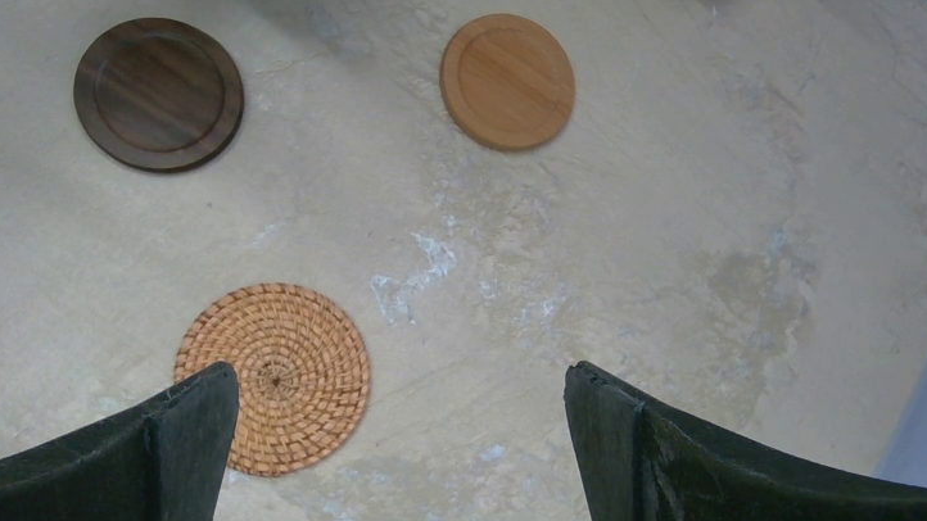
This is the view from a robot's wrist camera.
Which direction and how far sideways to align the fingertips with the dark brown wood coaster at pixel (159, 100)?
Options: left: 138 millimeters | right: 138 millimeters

left: 138 millimeters

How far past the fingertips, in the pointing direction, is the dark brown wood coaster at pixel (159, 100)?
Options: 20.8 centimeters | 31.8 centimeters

20.8 centimeters

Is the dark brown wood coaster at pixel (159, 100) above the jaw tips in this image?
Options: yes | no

yes

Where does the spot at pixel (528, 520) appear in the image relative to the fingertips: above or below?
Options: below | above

below

